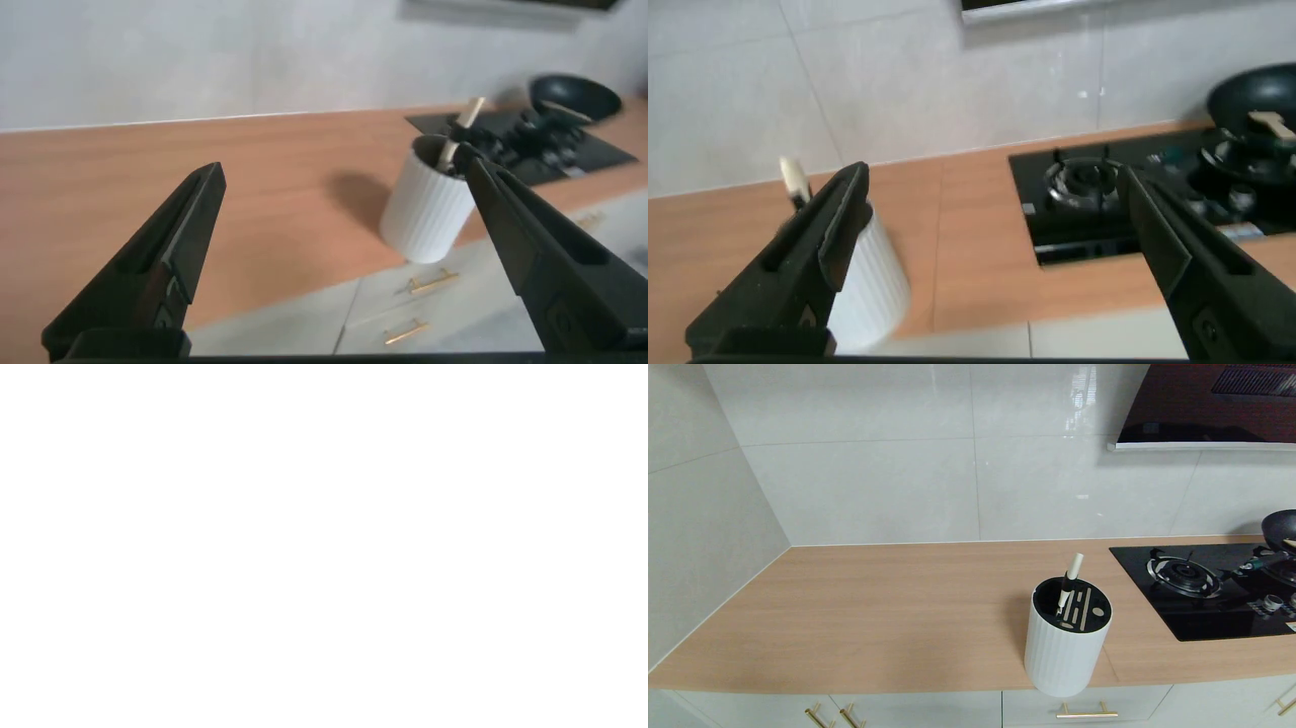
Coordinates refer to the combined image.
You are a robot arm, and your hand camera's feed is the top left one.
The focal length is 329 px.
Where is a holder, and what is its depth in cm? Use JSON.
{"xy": [425, 206], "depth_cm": 56.0}
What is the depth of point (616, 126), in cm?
136.0
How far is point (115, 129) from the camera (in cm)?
78.1
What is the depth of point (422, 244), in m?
0.598
